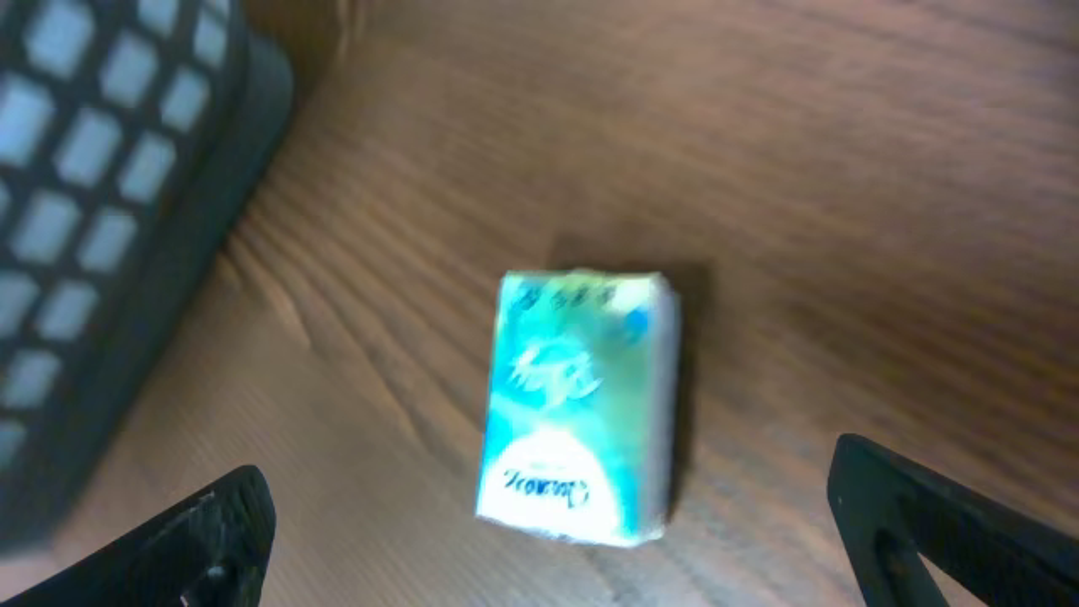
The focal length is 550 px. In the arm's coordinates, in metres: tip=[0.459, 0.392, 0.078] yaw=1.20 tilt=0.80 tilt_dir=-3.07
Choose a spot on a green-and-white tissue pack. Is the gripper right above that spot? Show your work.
Green-and-white tissue pack: pixel (575, 466)
Where the gripper would land: (621, 486)
Gap right in the picture ≈ -0.013 m
Gap up in the picture ≈ 0.005 m
Picture right, in the arm's axes = (cos(yaw), sin(yaw)) = (cos(1.20), sin(1.20)) = (0.362, 0.932)
Picture up, in the arm's axes = (-sin(yaw), cos(yaw)) = (-0.932, 0.362)
Move = gap right × picture right + gap up × picture up = -0.013 × (0.362, 0.932) + 0.005 × (-0.932, 0.362) = (-0.009, -0.010) m
New position = tip + move = (0.459, 0.392) + (-0.009, -0.010) = (0.450, 0.382) m
Distance to move = √((-0.009)² + (-0.010)²) = 0.013 m
Lined up (within 0.02 m)? 0.013 < 0.02, so yes
